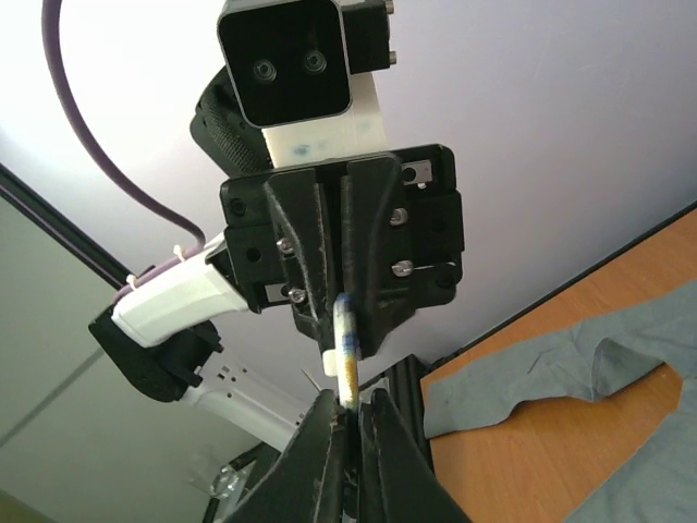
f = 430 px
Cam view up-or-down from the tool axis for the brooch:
up
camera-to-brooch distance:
9 cm
